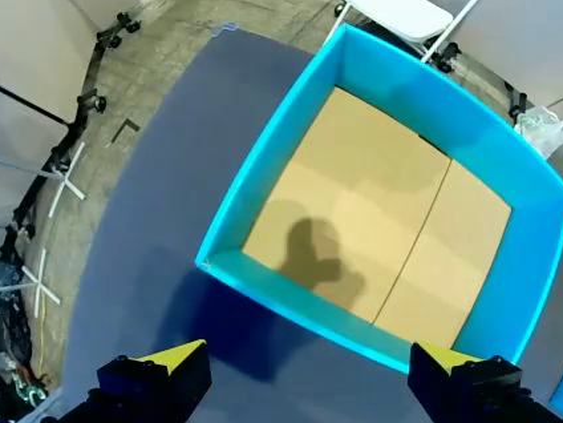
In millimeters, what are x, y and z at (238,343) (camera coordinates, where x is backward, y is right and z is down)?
(-367, -65, 187)

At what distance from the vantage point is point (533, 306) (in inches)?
8.69

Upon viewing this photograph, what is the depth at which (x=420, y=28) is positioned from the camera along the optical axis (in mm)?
778

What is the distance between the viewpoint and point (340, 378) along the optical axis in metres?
0.35

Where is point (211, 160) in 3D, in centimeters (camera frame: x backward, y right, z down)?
(-39.8, -10.2, -7.5)

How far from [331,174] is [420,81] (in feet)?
0.57

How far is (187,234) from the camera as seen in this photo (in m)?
0.39

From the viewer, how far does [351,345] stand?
226 millimetres

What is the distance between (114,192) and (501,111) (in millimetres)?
1790

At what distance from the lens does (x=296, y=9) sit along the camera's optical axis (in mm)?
1296

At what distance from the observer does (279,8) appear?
1.30 meters

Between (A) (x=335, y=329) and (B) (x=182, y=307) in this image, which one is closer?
(A) (x=335, y=329)

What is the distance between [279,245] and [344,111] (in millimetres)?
215

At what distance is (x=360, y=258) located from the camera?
0.37 m

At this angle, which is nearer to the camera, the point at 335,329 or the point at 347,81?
the point at 335,329

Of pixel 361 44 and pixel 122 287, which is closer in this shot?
pixel 361 44

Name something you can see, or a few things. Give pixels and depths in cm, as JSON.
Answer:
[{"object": "empty box", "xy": [535, 262], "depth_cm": 25.1}]

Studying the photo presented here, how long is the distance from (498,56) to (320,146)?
1433 mm
